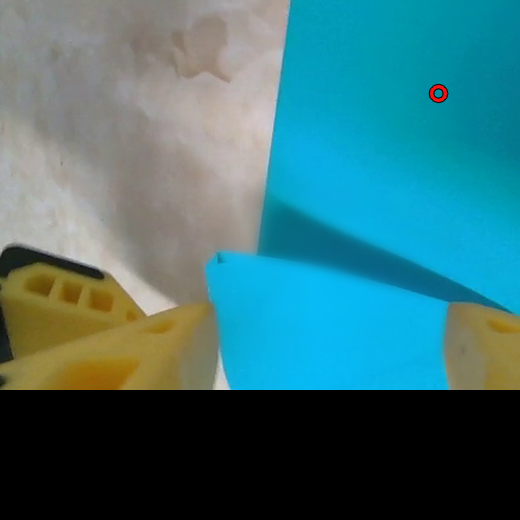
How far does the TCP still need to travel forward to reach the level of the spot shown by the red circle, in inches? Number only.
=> 2.4
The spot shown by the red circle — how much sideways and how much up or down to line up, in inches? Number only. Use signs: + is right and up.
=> 1.2, 1.0
